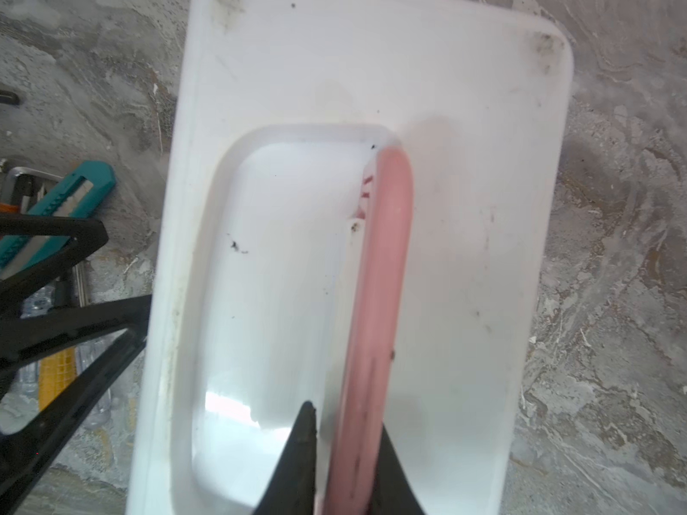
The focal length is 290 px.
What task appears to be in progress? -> Picking up or placing an object
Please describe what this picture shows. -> A long pink object is held over a white plastic tray or lid on a grey marbled surface, with black gripper parts in view and several hand tools at the left.
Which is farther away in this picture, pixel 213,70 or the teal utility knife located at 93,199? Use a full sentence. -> Depth comparison of pixel 213,70 and the teal utility knife located at 93,199: the farther is the teal utility knife located at 93,199.
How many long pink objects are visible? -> One
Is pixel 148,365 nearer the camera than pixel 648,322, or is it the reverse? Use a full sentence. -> Checking pixel 148,365 against pixel 648,322, the one with less depth is pixel 148,365.
